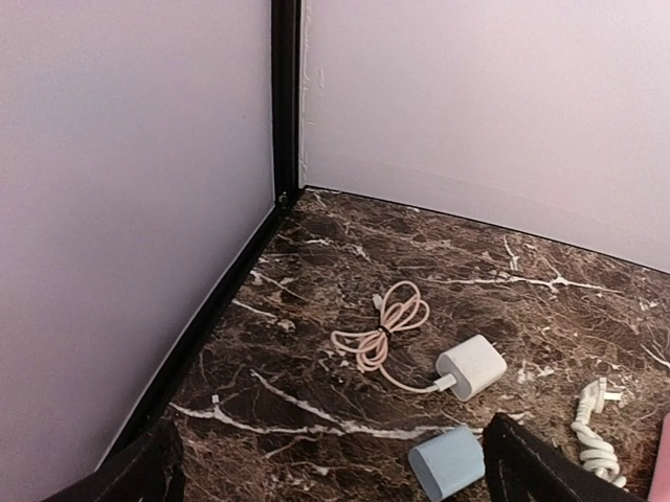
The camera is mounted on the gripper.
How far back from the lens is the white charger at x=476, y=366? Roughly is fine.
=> Estimated at 26cm.
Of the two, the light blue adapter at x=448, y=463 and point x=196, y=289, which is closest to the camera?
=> The light blue adapter at x=448, y=463, by the look of it.
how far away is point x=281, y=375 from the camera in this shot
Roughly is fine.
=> Close to 28cm.
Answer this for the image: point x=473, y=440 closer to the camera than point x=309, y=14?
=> Yes.
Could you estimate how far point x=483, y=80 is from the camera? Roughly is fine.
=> Maybe 37cm.
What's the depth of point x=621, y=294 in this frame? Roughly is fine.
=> I'd estimate 36cm.
